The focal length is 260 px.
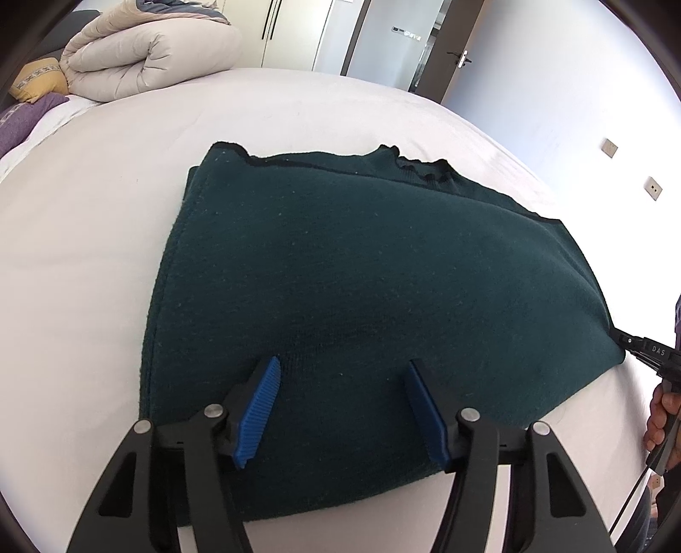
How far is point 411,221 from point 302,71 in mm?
1238

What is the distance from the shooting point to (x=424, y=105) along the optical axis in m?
0.761

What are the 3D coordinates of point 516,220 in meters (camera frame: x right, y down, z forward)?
(0.184, -0.077, 0.220)

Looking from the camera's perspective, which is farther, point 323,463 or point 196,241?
point 196,241

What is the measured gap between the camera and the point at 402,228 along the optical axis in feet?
0.537

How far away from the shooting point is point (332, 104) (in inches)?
17.23

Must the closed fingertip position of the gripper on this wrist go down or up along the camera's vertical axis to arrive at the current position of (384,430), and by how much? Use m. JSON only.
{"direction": "down", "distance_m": 0.021}

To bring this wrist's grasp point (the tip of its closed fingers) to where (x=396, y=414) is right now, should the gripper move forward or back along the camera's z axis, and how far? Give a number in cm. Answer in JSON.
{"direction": "back", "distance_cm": 3.0}

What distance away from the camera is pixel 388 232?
0.158 metres

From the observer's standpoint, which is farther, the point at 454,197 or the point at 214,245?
the point at 454,197

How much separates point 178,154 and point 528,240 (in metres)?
0.367

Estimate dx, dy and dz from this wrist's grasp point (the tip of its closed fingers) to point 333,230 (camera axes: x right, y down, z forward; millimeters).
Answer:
(-4, -73, 19)

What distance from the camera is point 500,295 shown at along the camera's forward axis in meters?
0.151

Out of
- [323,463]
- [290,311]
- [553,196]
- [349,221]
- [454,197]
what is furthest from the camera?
[553,196]

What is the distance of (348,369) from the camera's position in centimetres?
10.9

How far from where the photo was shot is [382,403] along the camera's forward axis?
10.3 cm

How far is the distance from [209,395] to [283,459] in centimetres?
3.8

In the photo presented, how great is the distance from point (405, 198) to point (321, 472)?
0.597ft

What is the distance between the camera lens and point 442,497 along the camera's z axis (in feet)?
0.296

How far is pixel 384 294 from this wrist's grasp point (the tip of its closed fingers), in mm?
42

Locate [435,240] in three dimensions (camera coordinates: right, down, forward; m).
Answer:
(0.063, -0.036, 0.164)

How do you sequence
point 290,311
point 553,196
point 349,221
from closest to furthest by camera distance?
point 290,311 < point 349,221 < point 553,196

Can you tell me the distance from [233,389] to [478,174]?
46.0 cm

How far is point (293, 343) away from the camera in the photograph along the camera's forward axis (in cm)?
11.0

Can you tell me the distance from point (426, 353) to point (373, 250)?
65 mm

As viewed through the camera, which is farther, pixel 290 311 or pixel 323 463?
pixel 290 311

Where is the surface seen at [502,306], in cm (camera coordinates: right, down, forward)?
(10.5, 0.7, 14.7)
